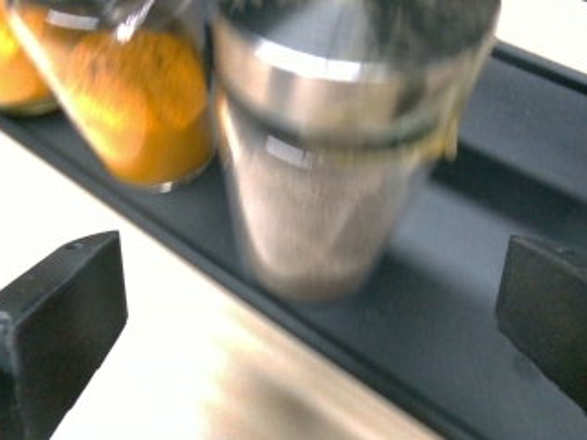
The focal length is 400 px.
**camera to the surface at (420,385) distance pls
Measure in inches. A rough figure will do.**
around 6 inches

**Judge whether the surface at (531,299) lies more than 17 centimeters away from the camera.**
no

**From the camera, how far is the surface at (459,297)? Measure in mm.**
around 159 millimeters

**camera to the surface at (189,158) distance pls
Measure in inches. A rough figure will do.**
around 7 inches

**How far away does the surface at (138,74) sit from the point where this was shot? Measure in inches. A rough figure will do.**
around 5 inches

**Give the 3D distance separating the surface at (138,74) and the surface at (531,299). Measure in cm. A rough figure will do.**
around 13 centimeters

